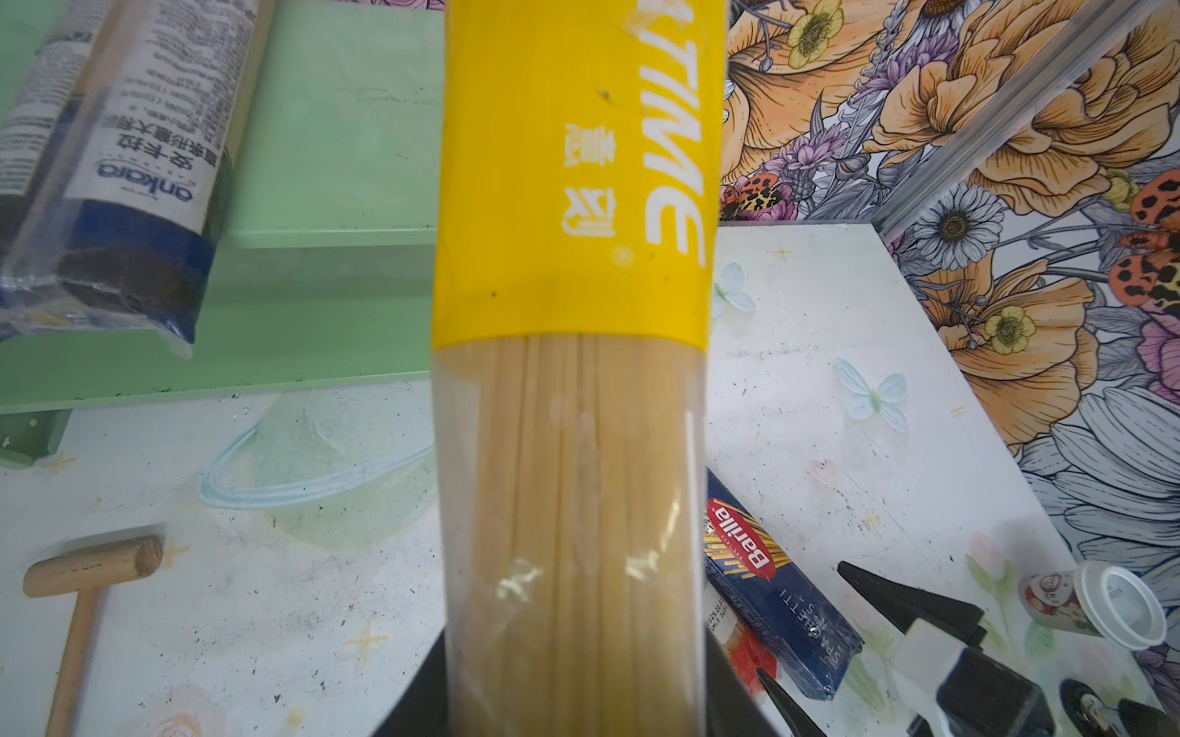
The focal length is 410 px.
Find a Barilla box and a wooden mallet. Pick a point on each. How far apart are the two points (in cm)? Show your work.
Barilla box: pixel (793, 618), depth ≈ 37.9 cm
Wooden mallet: pixel (100, 566), depth ≈ 32.6 cm
Offset across the image ≈ 57.8 cm
Depth offset = 37.9 − 32.6 = 5.3 cm
Straight-line distance = √(offset across the image² + depth offset²) = √(57.8² + 5.3²) = 58.0 cm
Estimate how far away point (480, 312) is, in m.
0.071
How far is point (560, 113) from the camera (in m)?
0.077
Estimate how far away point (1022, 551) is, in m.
0.491
